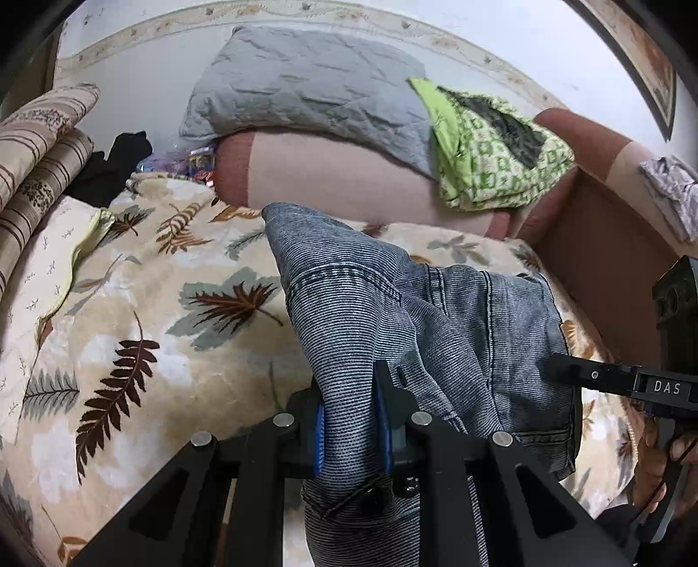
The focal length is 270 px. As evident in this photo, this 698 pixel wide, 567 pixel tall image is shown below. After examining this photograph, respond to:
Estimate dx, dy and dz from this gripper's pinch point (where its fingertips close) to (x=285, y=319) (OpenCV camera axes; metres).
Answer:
(-0.076, -0.010, 0.196)

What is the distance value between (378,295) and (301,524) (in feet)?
0.666

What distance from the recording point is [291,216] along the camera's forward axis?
15.2 cm

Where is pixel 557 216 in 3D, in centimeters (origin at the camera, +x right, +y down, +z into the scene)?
(66.6, -26.5, 62.9)

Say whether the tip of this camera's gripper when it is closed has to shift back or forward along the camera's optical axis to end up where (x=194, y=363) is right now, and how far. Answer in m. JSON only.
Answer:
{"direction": "forward", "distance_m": 0.120}

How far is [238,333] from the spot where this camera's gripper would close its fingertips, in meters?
0.207

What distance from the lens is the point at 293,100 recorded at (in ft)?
1.383

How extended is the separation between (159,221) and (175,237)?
0.064m

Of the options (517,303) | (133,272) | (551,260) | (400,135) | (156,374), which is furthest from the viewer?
(551,260)

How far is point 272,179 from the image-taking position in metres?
0.521

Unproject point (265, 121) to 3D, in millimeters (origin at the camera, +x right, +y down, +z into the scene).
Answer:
(-173, -375, 457)

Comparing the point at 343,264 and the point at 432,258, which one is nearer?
the point at 343,264

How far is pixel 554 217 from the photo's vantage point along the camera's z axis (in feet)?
2.080

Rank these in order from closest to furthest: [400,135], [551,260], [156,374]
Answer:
[156,374] → [400,135] → [551,260]

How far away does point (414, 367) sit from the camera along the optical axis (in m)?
0.118

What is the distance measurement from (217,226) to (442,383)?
18.50 inches

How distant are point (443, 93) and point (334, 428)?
721 millimetres

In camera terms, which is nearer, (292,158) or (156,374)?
(156,374)

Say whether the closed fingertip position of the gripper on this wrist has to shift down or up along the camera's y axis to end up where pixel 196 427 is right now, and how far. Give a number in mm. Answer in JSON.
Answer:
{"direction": "down", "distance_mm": 87}

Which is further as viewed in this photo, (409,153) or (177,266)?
(409,153)

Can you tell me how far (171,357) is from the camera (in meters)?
0.246

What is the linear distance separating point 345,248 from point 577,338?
0.582 meters

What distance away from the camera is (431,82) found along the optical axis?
47.8 cm

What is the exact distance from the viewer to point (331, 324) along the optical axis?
107 mm

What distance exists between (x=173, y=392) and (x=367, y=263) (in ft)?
0.781

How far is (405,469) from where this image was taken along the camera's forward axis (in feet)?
0.205

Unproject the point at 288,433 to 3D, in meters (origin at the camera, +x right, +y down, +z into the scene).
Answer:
(-0.018, 0.041, 0.074)
